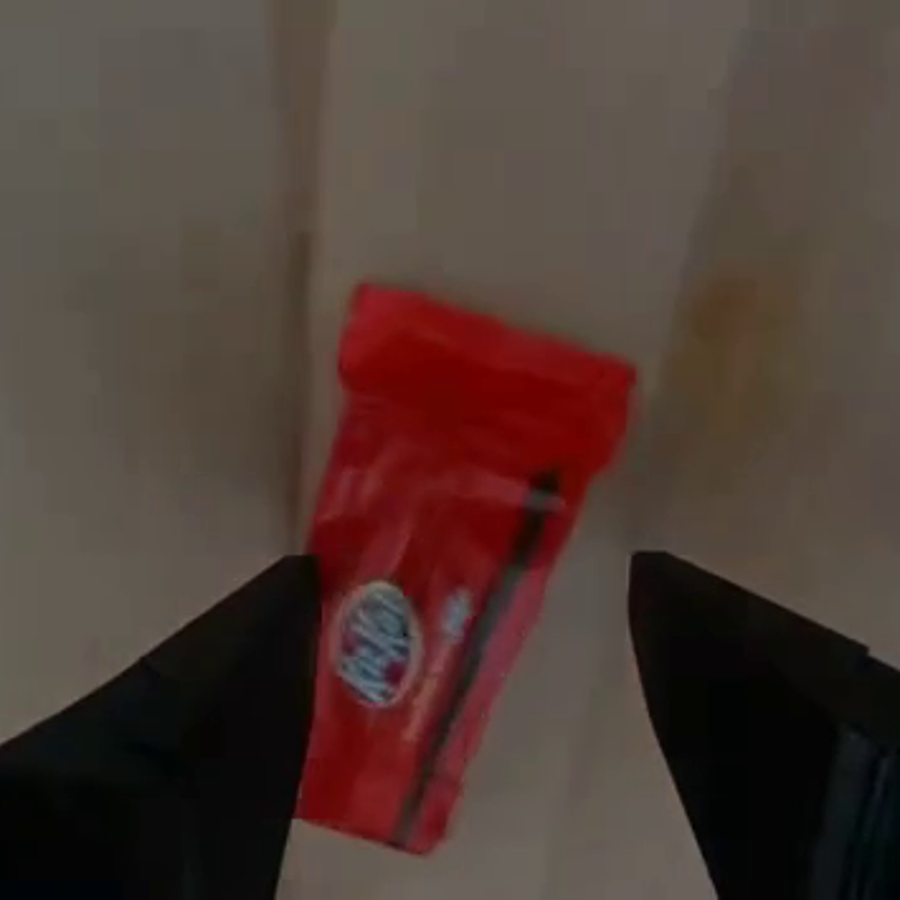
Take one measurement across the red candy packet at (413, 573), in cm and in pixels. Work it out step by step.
True size ≈ 3.4 cm
Endpoints: (311, 541), (536, 611)
Size in pixels = √((536 − 311)² + (611 − 541)²) = 236 px
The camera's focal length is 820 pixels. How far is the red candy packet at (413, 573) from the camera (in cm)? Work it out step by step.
Depth = focal length × true size / size in pixels = 820 × 3.4 / 236 = 11.8 cm
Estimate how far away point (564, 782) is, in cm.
14.3
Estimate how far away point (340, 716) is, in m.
0.121
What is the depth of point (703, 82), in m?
0.098
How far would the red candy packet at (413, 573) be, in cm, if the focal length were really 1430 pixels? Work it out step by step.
Depth = focal length × true size / size in pixels = 1430 × 3.4 / 236 = 20.6 cm
